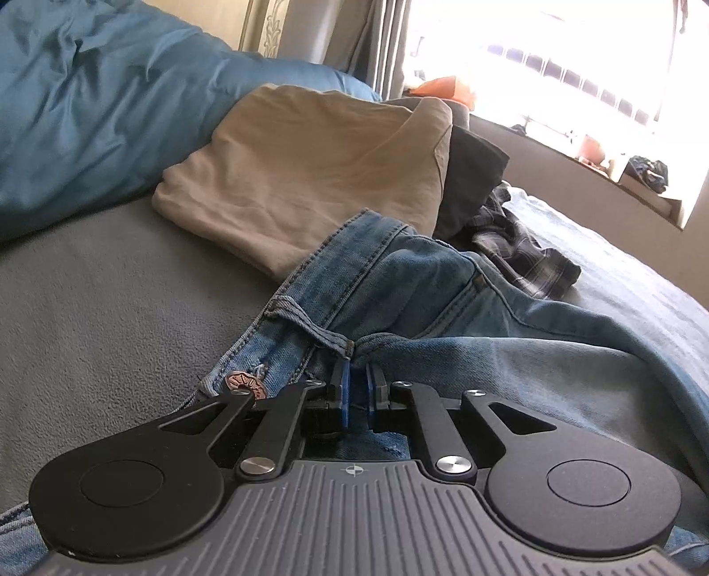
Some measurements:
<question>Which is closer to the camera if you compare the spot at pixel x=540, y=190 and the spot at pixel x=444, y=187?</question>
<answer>The spot at pixel x=444, y=187</answer>
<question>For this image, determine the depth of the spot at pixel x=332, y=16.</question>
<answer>~42.1 in</answer>
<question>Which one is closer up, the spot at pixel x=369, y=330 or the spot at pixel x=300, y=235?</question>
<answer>The spot at pixel x=369, y=330</answer>
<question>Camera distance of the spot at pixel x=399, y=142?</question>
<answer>~11.7 in</answer>
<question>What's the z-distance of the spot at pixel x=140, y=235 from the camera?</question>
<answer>~8.4 in</answer>
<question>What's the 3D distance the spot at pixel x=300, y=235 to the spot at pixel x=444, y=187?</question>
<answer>~6.1 in</answer>
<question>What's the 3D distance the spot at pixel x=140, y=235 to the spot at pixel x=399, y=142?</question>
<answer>~9.6 in</answer>
